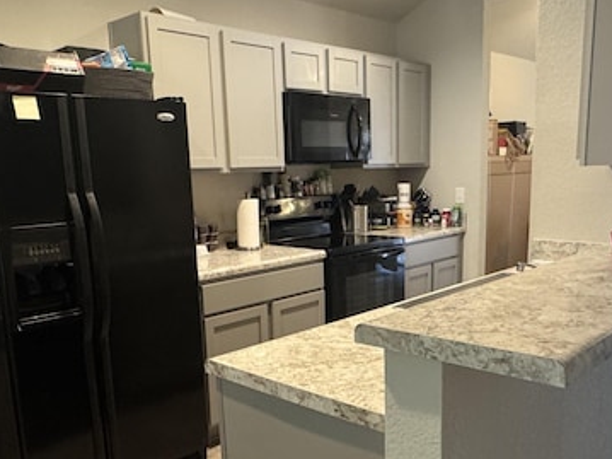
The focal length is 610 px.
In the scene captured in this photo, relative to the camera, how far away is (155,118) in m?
2.54

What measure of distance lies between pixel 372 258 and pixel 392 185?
4.26 feet

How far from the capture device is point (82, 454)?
2355 mm

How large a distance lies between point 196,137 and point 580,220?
6.34 ft

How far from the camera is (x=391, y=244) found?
12.9 feet

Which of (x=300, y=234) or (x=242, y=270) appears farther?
(x=300, y=234)

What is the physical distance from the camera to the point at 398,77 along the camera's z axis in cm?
452

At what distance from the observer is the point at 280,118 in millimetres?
3727

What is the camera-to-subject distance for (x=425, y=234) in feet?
14.1

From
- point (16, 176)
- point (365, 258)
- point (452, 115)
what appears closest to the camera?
point (16, 176)

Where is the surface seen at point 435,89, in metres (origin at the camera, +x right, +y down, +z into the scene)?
(0.98, -1.04, 4.75)

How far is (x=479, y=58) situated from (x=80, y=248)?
325 cm

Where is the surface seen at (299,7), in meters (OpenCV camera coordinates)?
(-0.04, -1.44, 4.23)

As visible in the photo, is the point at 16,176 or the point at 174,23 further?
the point at 174,23

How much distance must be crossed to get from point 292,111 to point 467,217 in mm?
1699

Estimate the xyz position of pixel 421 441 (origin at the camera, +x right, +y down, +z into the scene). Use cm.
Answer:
(19, 35, 98)

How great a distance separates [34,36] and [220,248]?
56.1 inches

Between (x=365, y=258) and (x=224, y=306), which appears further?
(x=365, y=258)

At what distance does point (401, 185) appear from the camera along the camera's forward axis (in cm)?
473

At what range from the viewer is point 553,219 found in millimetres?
2770

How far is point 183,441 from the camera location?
2.70 metres

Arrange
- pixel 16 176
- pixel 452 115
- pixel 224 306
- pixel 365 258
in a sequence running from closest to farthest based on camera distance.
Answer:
pixel 16 176 → pixel 224 306 → pixel 365 258 → pixel 452 115

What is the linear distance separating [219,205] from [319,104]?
2.90 ft
